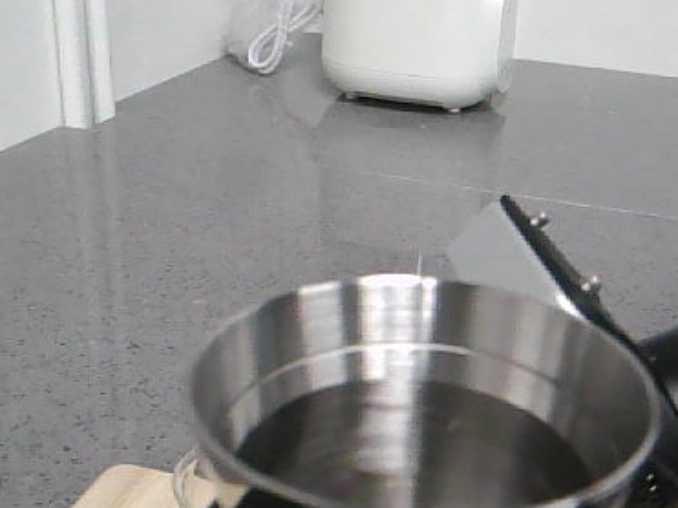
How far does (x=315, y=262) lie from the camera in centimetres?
62.2

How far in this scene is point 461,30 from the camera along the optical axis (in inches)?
37.20

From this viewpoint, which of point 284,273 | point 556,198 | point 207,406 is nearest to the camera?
point 207,406

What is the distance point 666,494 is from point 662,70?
1086 millimetres

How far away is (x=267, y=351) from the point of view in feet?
0.354

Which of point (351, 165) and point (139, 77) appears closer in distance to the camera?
point (351, 165)

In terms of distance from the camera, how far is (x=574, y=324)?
0.102 meters

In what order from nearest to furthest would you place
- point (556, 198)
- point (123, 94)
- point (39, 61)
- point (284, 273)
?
point (284, 273)
point (556, 198)
point (39, 61)
point (123, 94)

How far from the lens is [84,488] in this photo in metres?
0.394

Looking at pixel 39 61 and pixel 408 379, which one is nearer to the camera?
pixel 408 379

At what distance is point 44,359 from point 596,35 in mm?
985

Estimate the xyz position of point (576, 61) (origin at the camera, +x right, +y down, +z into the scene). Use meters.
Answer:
(0.337, -0.274, 1.268)

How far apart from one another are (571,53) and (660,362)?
106.0 cm

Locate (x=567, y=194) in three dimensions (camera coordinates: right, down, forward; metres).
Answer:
(0.199, -0.052, 0.774)

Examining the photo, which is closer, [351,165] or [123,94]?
[351,165]

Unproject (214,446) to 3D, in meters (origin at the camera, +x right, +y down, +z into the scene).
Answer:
(-0.011, 0.018, 0.083)

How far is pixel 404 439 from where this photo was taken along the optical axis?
11.2 cm

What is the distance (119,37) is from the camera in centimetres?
93.4

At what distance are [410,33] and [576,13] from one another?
40.2 centimetres

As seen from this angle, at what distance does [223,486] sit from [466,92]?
922 millimetres

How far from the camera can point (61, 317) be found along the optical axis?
0.531m

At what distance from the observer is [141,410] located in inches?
17.67
